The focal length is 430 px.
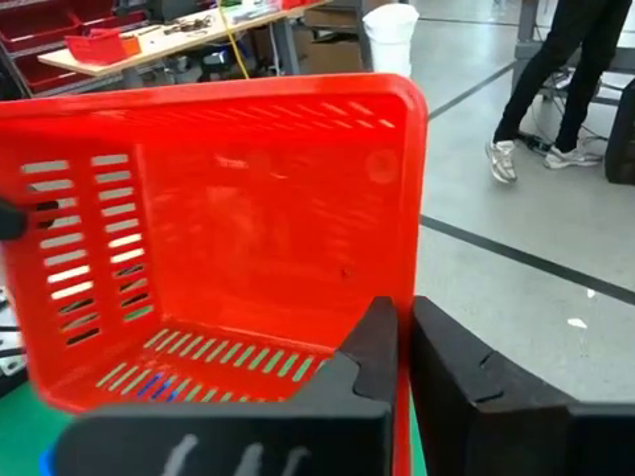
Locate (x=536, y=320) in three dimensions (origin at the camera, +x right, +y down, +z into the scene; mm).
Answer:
(800, 302, 1498)

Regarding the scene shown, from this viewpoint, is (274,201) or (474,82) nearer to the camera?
(274,201)

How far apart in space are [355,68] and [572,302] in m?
2.742

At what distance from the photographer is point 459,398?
0.200 feet

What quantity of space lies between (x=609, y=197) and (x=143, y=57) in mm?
2369

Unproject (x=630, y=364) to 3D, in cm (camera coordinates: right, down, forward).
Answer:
(101.0, 40.8, 129.0)

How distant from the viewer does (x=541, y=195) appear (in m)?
2.102

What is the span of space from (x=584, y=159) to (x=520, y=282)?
3.565 ft

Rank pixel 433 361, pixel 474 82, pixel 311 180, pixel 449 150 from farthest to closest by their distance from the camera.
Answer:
1. pixel 474 82
2. pixel 449 150
3. pixel 311 180
4. pixel 433 361

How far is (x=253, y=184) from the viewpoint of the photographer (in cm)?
17.6

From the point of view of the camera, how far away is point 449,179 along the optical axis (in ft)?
7.755

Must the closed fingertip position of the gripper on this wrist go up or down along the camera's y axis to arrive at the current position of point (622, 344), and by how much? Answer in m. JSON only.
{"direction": "down", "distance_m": 0.340}

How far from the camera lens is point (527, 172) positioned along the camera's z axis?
90.25 inches

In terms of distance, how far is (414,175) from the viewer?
89mm

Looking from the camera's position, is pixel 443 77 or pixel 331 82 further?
pixel 443 77

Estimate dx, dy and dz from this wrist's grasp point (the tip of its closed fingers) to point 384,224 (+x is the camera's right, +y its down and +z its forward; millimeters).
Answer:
(4, -24, 45)

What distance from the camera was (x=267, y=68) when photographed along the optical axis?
3.769 meters

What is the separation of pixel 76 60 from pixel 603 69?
8.414ft

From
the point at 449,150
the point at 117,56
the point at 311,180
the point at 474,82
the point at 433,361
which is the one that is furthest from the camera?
the point at 474,82

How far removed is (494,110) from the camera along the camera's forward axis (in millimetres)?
2996

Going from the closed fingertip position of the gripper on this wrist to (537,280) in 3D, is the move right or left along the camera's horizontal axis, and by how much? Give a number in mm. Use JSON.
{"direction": "right", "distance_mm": 865}

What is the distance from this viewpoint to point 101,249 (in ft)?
0.630

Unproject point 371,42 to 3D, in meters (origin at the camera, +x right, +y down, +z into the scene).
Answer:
(0.390, -1.403, 3.063)

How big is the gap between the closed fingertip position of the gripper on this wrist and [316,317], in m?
0.075

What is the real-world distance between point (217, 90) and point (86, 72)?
7.577ft

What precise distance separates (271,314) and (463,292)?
5.293 ft

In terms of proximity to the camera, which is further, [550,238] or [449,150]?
[449,150]
